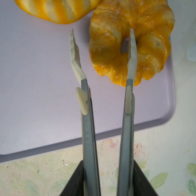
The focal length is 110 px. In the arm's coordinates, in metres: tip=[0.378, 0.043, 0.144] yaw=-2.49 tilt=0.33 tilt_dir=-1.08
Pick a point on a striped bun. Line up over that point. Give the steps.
Striped bun: pixel (57, 10)
Going straight down, the gripper lands at: (101, 120)
Gap right in the image ≈ -0.063 m
Gap up in the image ≈ 0.163 m
Image right, in the arm's axes = (cos(yaw), sin(yaw)) = (cos(-2.49), sin(-2.49)) = (-0.795, -0.606)
Image up, in the arm's axes = (-sin(yaw), cos(yaw)) = (0.606, -0.795)
Move = gap right * image right + gap up * image up = -0.063 * (-0.795, -0.606) + 0.163 * (0.606, -0.795) = (0.149, -0.091) m
Target = tip + move = (0.378, 0.043) + (0.149, -0.091) = (0.527, -0.048) m
Length of the move = sqrt(0.149^2 + (-0.091)^2) = 0.175 m
Lined up before moving (within 0.02 m)? 0.175 >= 0.02, so no
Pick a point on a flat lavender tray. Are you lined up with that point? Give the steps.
Flat lavender tray: pixel (14, 85)
Going straight down, the gripper lands at: (101, 120)
Gap right in the image ≈ -0.155 m
Gap up in the image ≈ 0.065 m
Image right, in the arm's axes = (cos(yaw), sin(yaw)) = (cos(-2.49), sin(-2.49)) = (-0.795, -0.606)
Image up, in the arm's axes = (-sin(yaw), cos(yaw)) = (0.606, -0.795)
Move = gap right * image right + gap up * image up = -0.155 * (-0.795, -0.606) + 0.065 * (0.606, -0.795) = (0.163, 0.042) m
Target = tip + move = (0.378, 0.043) + (0.163, 0.042) = (0.541, 0.085) m
Length of the move = sqrt(0.163^2 + 0.042^2) = 0.168 m
Lined up (within 0.02 m)? 0.168 >= 0.02, so no
